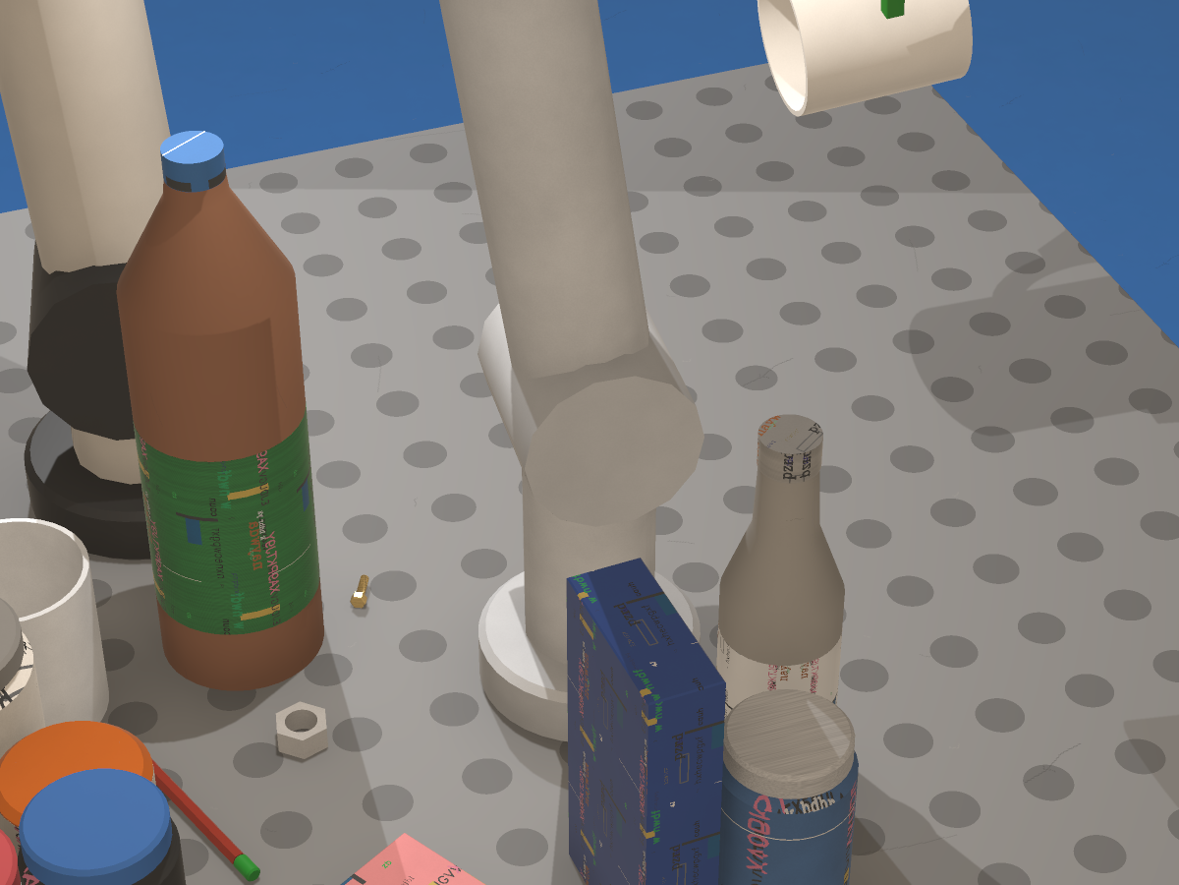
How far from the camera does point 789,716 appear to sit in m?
1.253

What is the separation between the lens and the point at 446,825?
1.375 metres

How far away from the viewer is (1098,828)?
1372 millimetres

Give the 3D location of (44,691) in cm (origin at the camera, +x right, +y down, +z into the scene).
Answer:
(-27.8, 12.7, 139.0)

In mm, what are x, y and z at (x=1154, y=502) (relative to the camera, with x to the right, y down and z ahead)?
(327, 35, 1578)

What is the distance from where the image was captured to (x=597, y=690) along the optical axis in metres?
1.244

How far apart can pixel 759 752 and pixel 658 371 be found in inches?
7.59

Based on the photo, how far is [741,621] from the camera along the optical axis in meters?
1.292

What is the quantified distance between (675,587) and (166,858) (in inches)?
15.23

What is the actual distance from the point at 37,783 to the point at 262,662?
219 mm

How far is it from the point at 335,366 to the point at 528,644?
1.060 feet

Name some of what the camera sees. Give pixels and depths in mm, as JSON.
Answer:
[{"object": "bottle", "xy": [221, 430], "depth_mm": 1347}, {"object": "jar", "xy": [787, 792], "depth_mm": 1227}]

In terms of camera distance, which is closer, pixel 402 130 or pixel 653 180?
pixel 653 180

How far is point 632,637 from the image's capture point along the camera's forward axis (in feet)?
3.982

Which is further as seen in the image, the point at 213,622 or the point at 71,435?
the point at 71,435

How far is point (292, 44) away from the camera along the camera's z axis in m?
3.635

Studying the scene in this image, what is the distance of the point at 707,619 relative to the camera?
1498mm

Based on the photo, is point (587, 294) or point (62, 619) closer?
point (587, 294)
